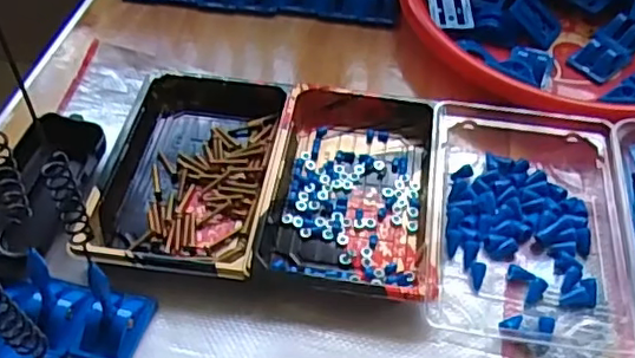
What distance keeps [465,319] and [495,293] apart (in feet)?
0.086

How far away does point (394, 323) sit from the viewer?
0.395 m

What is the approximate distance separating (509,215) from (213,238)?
19.1 centimetres

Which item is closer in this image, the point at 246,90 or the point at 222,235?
the point at 222,235

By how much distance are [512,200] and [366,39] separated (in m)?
0.201

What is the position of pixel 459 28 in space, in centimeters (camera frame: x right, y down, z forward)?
(11.7, -12.3, 55.4)

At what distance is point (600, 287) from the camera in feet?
1.320

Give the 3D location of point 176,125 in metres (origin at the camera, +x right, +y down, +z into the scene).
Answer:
(-0.103, -0.039, 0.499)

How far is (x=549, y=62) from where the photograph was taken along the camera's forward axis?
0.522 metres

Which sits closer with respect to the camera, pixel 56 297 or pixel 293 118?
pixel 56 297

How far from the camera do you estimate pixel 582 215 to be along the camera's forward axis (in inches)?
17.16

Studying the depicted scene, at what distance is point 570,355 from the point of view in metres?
0.381

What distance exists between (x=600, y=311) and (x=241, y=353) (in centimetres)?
21.1

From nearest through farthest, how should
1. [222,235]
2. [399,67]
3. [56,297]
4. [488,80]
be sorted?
[56,297] < [222,235] < [488,80] < [399,67]

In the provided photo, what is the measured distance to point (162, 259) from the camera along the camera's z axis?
0.408 m

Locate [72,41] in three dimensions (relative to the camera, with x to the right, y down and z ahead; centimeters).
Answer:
(-20.6, -11.5, 57.7)

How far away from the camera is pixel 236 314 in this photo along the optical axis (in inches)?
15.77

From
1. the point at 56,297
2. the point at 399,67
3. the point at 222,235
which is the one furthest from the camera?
the point at 399,67

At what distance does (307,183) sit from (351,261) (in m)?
0.066

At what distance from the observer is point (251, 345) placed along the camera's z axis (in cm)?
38.7

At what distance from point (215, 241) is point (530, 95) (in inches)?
9.60

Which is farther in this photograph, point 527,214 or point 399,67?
point 399,67

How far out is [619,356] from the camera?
0.378 meters
